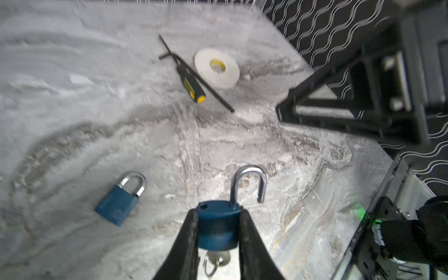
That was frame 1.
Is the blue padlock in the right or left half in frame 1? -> Left.
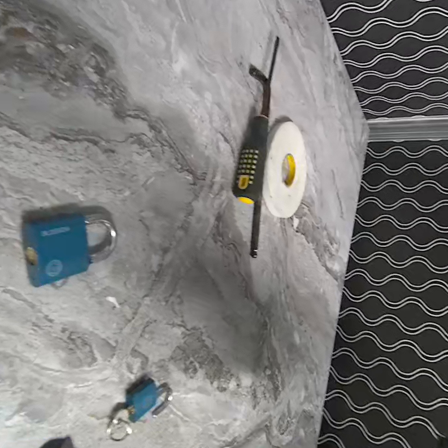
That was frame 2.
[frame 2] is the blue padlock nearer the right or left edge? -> Left.
